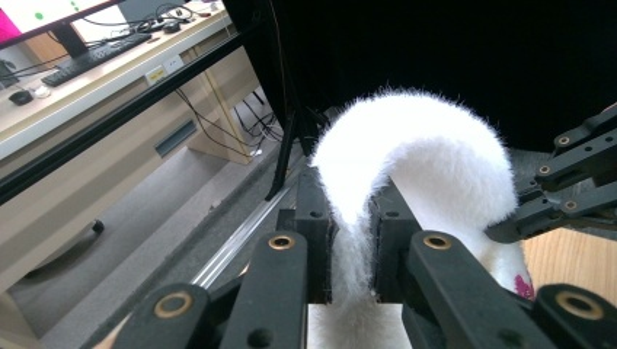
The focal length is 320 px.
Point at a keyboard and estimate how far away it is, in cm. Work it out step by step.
Pixel: (72, 69)
Edges: (43, 82), (140, 33)
Size in the image = √((140 − 43)² + (82 − 33)²) = 109 px
Actual size ≈ 42.4 cm
Distance = focal length × actual size ÷ size in the image = 320 × 42.4 ÷ 109 = 124.5 cm
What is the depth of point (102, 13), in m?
1.50
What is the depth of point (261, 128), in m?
1.95
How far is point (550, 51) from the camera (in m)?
0.94
